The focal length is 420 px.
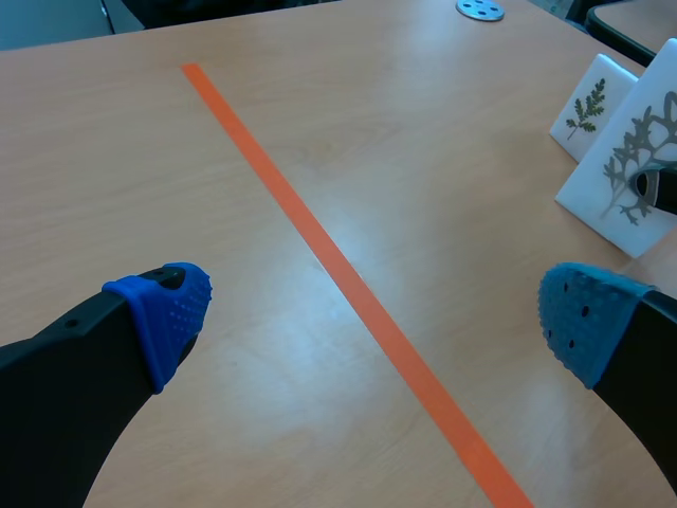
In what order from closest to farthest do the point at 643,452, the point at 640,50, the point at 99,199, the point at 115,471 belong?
the point at 115,471
the point at 643,452
the point at 99,199
the point at 640,50

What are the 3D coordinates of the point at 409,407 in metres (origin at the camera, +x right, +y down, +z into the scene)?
(0.043, 0.091, 0.260)

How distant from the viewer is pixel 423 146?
41.7 centimetres

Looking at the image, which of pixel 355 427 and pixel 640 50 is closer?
pixel 355 427

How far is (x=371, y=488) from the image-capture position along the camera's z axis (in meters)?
0.232

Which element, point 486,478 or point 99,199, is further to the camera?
point 99,199

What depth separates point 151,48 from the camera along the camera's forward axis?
0.462 meters

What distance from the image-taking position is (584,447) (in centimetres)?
25.6

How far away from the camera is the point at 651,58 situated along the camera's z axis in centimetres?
59.6

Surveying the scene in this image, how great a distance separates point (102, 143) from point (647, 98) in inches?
17.53

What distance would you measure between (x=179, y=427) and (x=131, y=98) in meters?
0.325

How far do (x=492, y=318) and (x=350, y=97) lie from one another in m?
0.283

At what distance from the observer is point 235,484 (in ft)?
0.739

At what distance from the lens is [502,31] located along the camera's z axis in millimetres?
599

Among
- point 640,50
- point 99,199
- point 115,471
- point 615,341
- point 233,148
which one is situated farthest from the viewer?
point 640,50

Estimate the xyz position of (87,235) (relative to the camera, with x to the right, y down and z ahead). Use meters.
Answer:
(-0.189, -0.020, 0.307)

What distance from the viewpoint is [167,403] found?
245mm

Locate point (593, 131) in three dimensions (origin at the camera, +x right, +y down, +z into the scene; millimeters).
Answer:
(256, -133, 419)

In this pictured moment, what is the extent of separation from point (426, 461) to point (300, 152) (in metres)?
0.277

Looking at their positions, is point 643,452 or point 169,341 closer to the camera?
point 169,341

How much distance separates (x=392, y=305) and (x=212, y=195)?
0.568 feet

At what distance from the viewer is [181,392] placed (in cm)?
25.0

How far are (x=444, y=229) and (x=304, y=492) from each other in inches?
8.89
